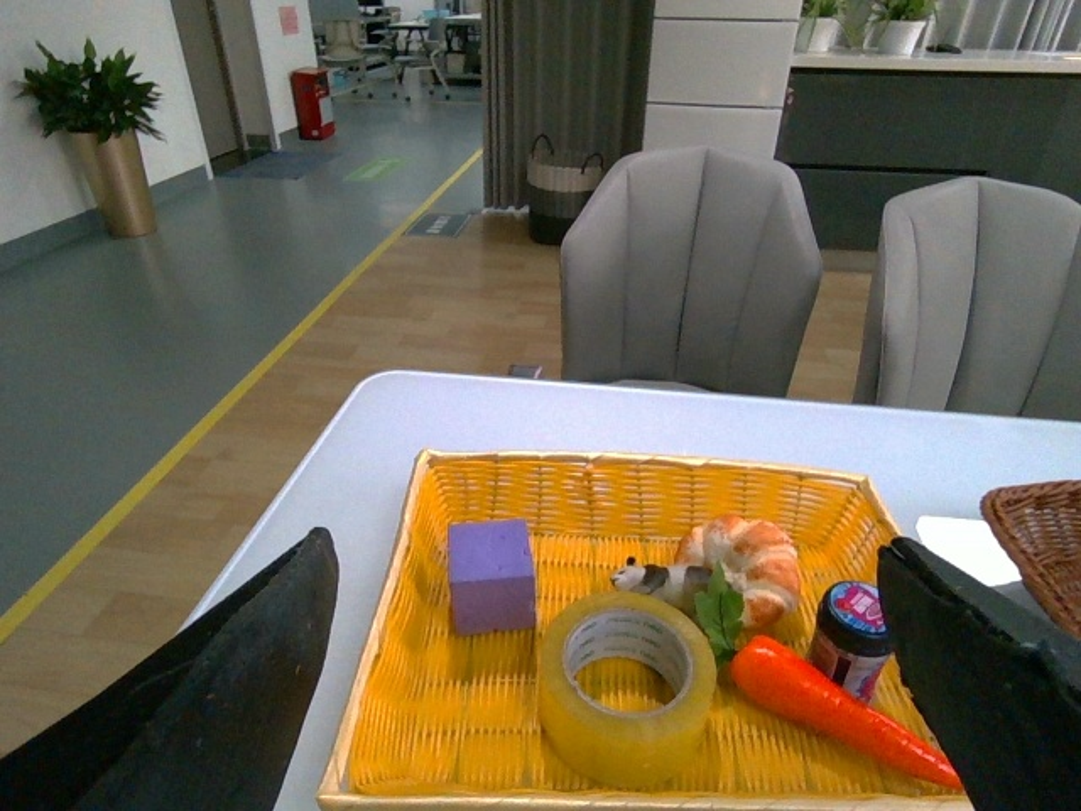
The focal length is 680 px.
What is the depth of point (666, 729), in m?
0.38
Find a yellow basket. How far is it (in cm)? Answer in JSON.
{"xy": [441, 730], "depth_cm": 43.0}
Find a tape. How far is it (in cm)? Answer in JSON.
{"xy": [629, 751], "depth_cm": 37.7}
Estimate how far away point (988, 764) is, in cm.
7.8
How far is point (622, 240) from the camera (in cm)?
110.9
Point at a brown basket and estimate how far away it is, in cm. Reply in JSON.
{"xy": [1034, 519], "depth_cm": 54.7}
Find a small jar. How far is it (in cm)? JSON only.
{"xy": [850, 646], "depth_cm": 40.9}
